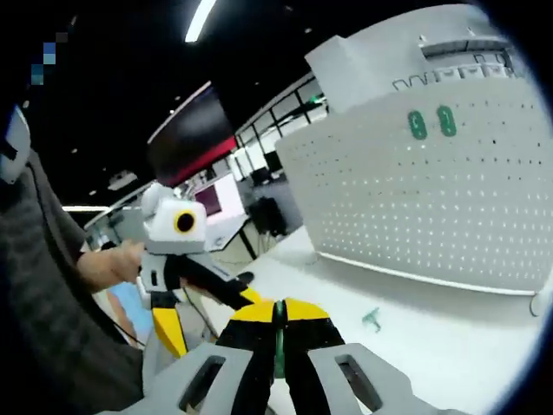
Q1. What's the distance from my viewpoint to the spot at (357, 151)?
a) 15.3 centimetres
b) 31.3 centimetres
A1. b

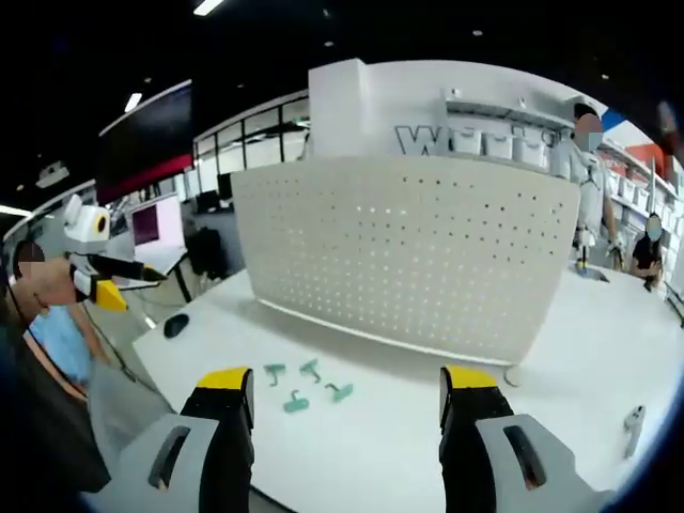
Q2. What's the distance from my viewpoint to the spot at (332, 456)?
a) 5.2 centimetres
b) 11.3 centimetres
c) 52.9 centimetres
d) 24.4 centimetres
A2. d

